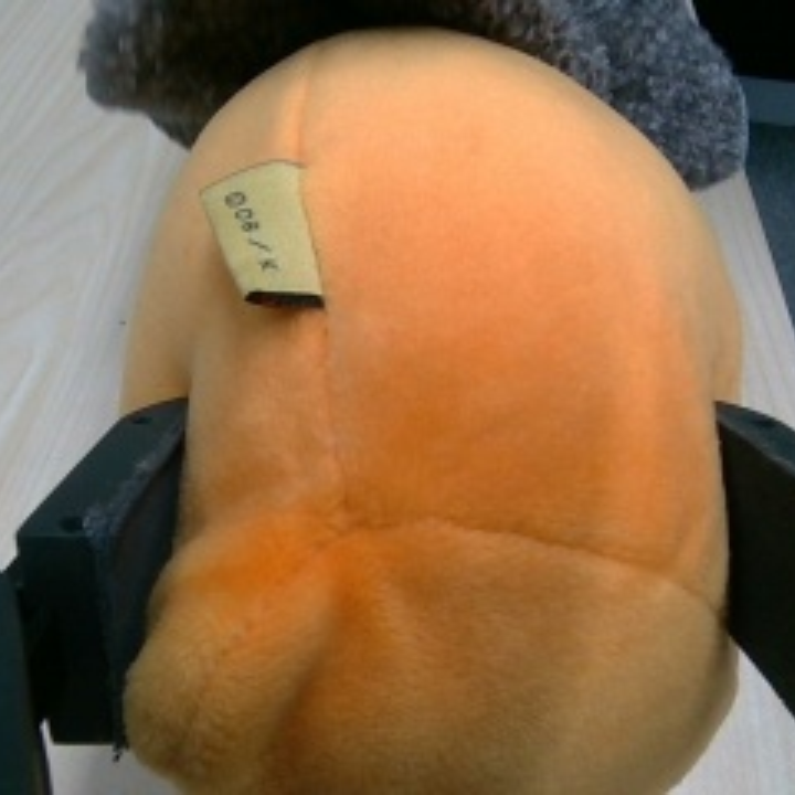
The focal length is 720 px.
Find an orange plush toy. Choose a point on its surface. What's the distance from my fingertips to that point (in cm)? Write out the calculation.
Where the fingertips would meet: at (438, 445), depth: about 11.4 cm
Orange plush toy: at (438, 316), depth: about 7.2 cm
Forward = object depth - fingertip depth = 7.2 - 11.4 = -4.2 cm
Right of the fingertips: about -0.3 cm
Down from the fingertips: about -1.6 cm
Distance = sqrt(forward^2 + right^2 + down^2) = sqrt((-4.2)^2 + (-0.3)^2 + (-1.6)^2) = 4.5 cm
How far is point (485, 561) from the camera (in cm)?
6.9
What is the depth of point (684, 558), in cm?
7.4
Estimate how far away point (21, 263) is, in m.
0.245
